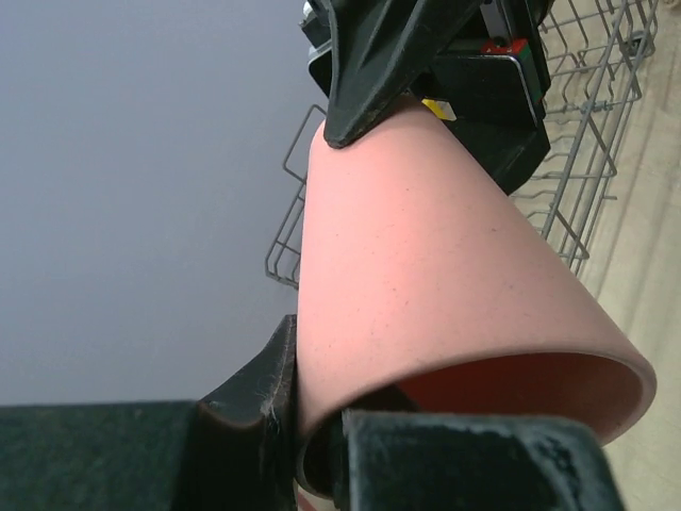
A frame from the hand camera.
- What's the distance from my viewpoint to the spot at (336, 158)?
Options: 6.5 cm | 14.3 cm
- 14.3 cm
- How far is the spot at (565, 323) from where the picture was taken?
Options: 7.8 cm | 4.4 cm
- 7.8 cm
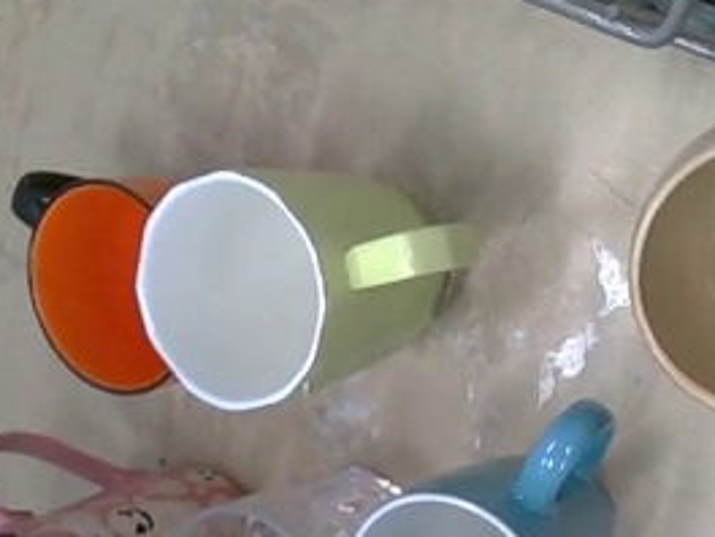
- What's the distance from my viewpoint to the spot at (226, 378)?
Options: 22.1 cm | 39.7 cm
- 39.7 cm
- How far is the spot at (1, 443) from where the picture was taken?
Options: 33.9 cm | 50.5 cm
- 50.5 cm
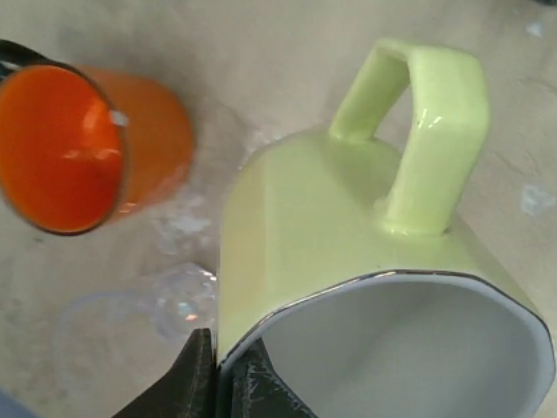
- What's the distance from my viewpoint to the spot at (369, 81)?
Options: 14.3 cm | 6.7 cm
- 14.3 cm
- How far is the spot at (24, 401) from where the picture was taken?
Options: 41.6 cm | 72.7 cm
- 41.6 cm
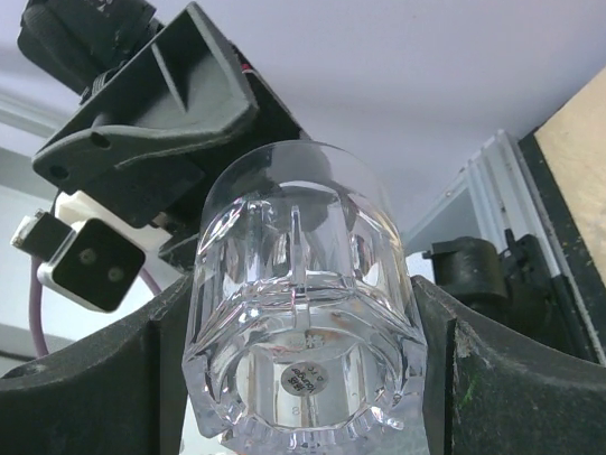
- What's the distance from my viewpoint to the spot at (555, 219)?
Options: 52.4 cm | 204.6 cm | 103.5 cm | 404.5 cm
- 52.4 cm
- How far is the spot at (61, 145) from where the picture was taken?
Options: 6.9 cm | 18.0 cm | 11.1 cm | 29.0 cm
- 18.0 cm
